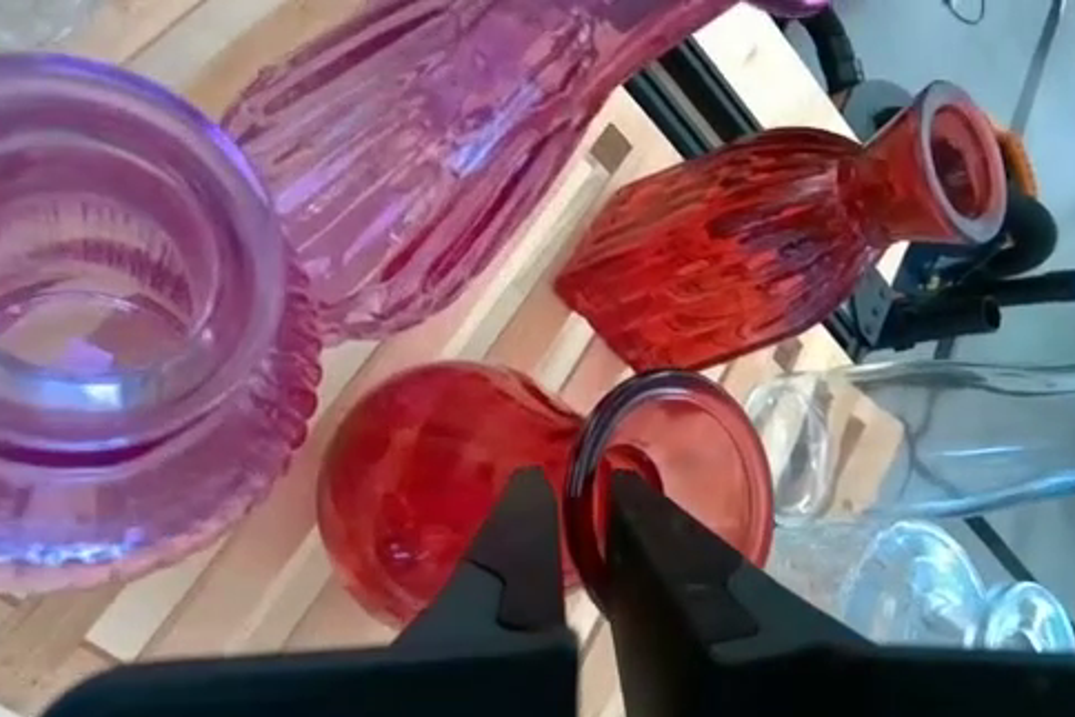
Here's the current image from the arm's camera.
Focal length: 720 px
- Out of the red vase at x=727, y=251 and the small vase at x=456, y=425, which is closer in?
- The small vase
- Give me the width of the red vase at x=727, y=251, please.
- About 2.0 inches
